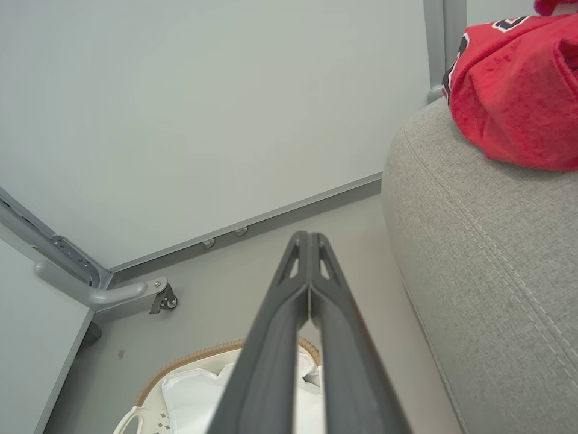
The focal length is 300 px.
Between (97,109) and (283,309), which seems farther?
(97,109)

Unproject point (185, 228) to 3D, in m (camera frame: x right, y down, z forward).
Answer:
(-0.274, 0.030, 0.795)

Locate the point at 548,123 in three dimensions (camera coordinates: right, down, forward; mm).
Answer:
(167, -60, 179)

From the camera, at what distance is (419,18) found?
0.521 meters

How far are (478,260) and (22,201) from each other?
918 millimetres

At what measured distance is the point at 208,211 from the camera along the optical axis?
0.766 m

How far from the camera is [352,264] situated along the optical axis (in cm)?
65.0

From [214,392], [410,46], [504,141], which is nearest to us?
[504,141]

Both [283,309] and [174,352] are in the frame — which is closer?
[283,309]

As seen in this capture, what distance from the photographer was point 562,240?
176mm

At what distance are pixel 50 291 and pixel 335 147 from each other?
28.73 inches

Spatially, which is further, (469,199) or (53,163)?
(53,163)

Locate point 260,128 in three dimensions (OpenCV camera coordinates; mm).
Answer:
(-60, -190, 634)

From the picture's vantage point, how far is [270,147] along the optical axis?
0.665m

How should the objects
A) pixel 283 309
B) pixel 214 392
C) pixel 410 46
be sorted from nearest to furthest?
pixel 283 309
pixel 214 392
pixel 410 46

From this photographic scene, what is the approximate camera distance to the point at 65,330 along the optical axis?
0.679 metres

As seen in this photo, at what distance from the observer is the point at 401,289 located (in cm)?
56.4

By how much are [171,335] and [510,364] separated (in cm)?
70.0

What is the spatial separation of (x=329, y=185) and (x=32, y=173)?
681 mm

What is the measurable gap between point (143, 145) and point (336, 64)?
43.5cm

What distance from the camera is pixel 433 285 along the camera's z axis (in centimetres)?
26.8

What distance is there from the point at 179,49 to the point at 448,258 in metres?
0.553

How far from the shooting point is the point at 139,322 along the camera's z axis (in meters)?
0.784
